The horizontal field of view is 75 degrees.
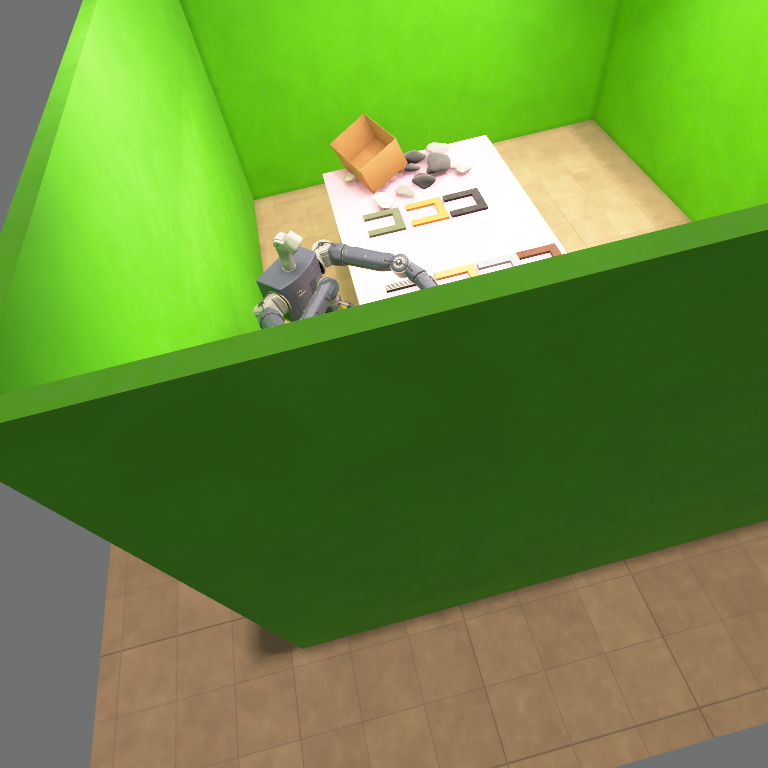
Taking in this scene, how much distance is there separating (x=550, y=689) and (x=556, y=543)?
2.961 feet

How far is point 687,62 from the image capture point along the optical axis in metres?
3.914

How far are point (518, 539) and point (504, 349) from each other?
1294 mm

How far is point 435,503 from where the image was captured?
148.7 centimetres

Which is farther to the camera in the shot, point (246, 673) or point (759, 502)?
point (246, 673)

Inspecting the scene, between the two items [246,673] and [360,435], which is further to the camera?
[246,673]

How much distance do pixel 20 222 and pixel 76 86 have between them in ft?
2.343

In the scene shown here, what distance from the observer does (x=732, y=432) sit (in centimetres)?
158.3

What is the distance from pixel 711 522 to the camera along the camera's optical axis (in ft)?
8.409

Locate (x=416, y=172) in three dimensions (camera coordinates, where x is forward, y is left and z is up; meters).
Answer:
(3.835, -0.249, 1.619)

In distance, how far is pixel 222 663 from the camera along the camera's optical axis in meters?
2.748

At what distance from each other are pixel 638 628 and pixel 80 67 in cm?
340.5

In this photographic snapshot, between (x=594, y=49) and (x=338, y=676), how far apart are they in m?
5.655

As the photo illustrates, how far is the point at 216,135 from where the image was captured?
3899 mm

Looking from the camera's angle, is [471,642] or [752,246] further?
[471,642]

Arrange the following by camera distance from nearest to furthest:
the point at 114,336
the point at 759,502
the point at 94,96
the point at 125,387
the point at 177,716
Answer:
1. the point at 125,387
2. the point at 114,336
3. the point at 94,96
4. the point at 759,502
5. the point at 177,716

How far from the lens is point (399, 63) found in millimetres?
4482

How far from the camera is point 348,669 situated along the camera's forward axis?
2.663 metres

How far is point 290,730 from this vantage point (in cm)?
253.8

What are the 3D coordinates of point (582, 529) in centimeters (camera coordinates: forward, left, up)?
(209.9, -83.1, -60.9)

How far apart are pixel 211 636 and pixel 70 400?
2514 mm

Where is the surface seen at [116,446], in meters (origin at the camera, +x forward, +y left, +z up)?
(0.909, 0.486, -0.113)

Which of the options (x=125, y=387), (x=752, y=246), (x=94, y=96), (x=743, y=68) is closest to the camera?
(x=125, y=387)
